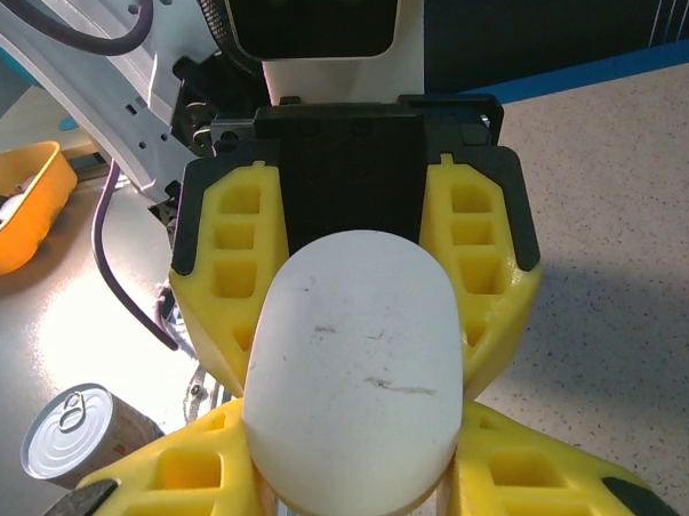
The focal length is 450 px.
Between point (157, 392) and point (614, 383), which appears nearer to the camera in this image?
point (614, 383)

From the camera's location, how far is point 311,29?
0.395ft

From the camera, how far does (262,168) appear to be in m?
0.12

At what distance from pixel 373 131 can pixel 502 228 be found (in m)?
0.05

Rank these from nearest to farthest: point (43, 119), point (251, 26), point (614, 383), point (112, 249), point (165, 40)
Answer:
point (251, 26), point (165, 40), point (614, 383), point (112, 249), point (43, 119)

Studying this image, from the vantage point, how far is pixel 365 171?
0.14 m

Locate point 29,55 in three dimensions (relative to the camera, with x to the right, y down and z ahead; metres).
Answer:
(-0.216, -0.139, 0.308)

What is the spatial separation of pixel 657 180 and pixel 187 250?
0.50 metres

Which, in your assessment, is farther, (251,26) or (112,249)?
(112,249)

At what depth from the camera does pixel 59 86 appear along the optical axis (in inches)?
12.44

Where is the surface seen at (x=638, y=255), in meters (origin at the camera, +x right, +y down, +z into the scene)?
(0.266, -0.003, 0.399)

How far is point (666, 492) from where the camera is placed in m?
0.28

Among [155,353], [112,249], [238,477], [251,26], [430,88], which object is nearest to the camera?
[238,477]

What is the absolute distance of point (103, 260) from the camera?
0.34 meters

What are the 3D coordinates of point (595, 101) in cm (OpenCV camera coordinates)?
(32.1, -20.1, 56.6)

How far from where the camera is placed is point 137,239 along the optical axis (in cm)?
60.5

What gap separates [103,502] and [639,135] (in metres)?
0.60

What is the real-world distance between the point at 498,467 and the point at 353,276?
1.70 inches

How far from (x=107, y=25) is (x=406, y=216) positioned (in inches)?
8.54

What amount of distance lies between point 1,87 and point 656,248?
1.30 meters

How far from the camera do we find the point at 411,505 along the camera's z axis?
2.64 inches

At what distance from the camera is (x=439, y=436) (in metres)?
0.07

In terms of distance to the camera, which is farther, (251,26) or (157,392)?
(157,392)
